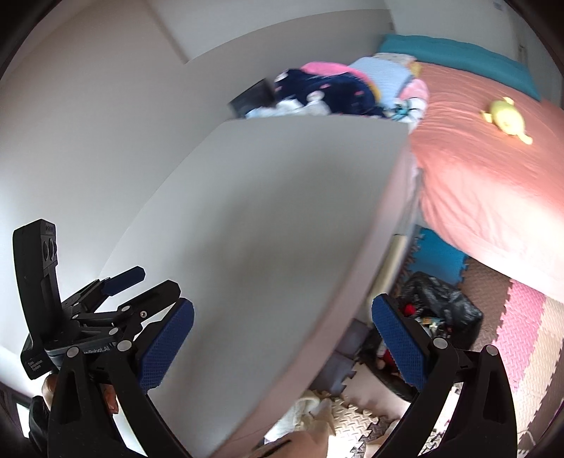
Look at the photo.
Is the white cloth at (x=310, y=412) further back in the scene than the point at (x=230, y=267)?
Yep
